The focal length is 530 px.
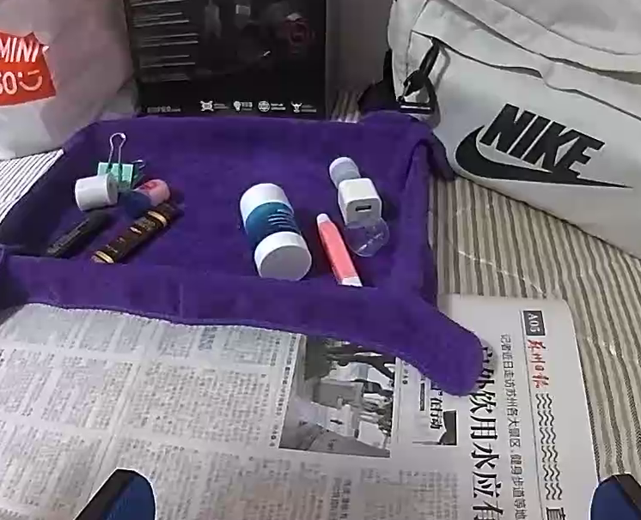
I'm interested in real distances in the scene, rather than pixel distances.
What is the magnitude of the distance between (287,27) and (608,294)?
0.37 metres

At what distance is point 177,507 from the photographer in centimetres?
24.4

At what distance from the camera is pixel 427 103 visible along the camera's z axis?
16.52 inches

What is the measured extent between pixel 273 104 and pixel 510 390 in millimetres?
379

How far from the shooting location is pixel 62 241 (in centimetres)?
39.0

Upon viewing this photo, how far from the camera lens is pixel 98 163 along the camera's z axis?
485 millimetres

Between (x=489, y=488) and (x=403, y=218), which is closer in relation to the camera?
(x=489, y=488)

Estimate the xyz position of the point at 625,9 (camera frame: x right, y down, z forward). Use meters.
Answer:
(0.237, -0.212, 0.341)

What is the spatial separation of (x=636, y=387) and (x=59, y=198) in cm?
48.1

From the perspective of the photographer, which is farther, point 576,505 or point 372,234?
point 372,234

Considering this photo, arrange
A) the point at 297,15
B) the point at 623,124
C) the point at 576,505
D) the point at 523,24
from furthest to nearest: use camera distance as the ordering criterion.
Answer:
the point at 297,15 > the point at 523,24 > the point at 623,124 > the point at 576,505

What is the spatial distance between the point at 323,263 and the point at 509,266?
136 mm

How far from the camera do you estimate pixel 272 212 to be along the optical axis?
1.189ft

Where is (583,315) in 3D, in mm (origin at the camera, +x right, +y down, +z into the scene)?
(181, 35, 332)

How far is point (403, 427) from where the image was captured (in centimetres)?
27.6

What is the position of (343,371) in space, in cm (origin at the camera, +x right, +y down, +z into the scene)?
(1.3, 6.6, 30.7)

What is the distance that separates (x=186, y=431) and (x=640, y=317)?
1.033 feet

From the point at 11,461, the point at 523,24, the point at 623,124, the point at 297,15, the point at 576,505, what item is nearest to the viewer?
the point at 576,505

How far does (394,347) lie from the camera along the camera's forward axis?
12.11 inches

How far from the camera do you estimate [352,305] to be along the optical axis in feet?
1.00

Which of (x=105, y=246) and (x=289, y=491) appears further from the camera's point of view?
(x=105, y=246)

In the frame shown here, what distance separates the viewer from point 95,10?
462 mm

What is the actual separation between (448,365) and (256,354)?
0.380 feet
